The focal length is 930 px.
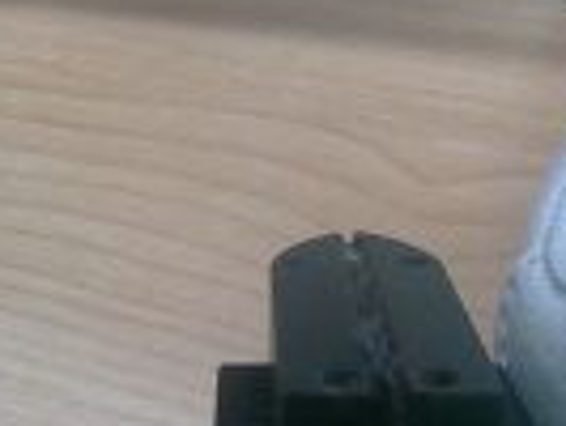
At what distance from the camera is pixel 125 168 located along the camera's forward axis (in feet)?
0.749

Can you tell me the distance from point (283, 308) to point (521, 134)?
13.5 cm

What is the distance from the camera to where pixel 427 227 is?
0.203 m

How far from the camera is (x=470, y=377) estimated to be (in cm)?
8.2

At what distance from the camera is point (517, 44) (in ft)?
0.778

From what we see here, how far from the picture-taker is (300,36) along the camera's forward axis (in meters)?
0.252

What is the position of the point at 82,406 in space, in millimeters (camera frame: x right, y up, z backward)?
(-40, -39, -185)

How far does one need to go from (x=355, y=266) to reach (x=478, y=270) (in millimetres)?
79

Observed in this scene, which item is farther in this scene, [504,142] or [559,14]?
[559,14]

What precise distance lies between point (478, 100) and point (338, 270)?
0.123 metres

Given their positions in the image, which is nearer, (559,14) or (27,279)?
(27,279)

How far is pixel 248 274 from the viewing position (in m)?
0.201

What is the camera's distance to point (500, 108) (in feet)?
0.734

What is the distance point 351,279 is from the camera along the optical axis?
4.45 inches

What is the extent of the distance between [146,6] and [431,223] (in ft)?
0.383

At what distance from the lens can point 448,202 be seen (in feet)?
0.678

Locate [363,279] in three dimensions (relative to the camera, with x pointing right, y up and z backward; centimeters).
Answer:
(1.0, -0.8, -11.4)

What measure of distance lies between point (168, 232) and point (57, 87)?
6.6cm

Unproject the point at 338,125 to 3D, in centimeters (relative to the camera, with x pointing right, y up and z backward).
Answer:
(1.3, 2.1, -22.7)

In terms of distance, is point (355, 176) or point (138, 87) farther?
point (138, 87)

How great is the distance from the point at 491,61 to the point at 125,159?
9.5 centimetres
